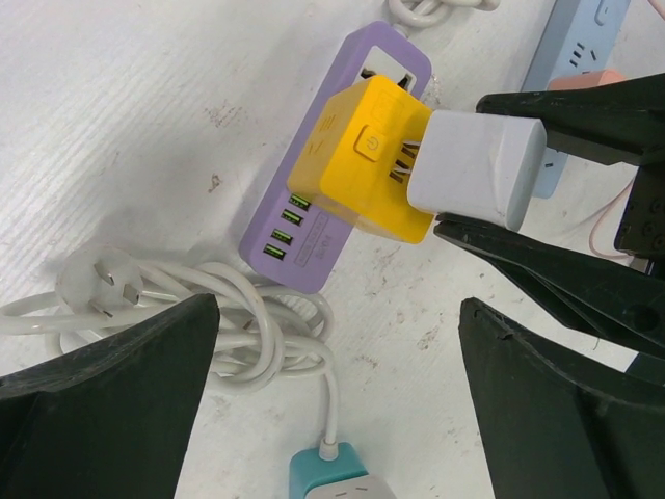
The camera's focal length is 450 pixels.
> From the viewpoint of someone facing the lens, which side is the yellow socket cube at (x=350, y=174) on when compared to the white charger block at (x=482, y=150), right or left?
Right.
> Which side of the yellow socket cube at (x=350, y=174), left or right in the camera view, faces away from the white charger block at (x=482, y=150)?
Left.
> Is the gripper's left side, from the camera's view, the side facing the light blue power strip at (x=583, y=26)?
No.
> If this photo were rotated 90 degrees counterclockwise, would the light blue power strip end up nearer the top or bottom?
Top.
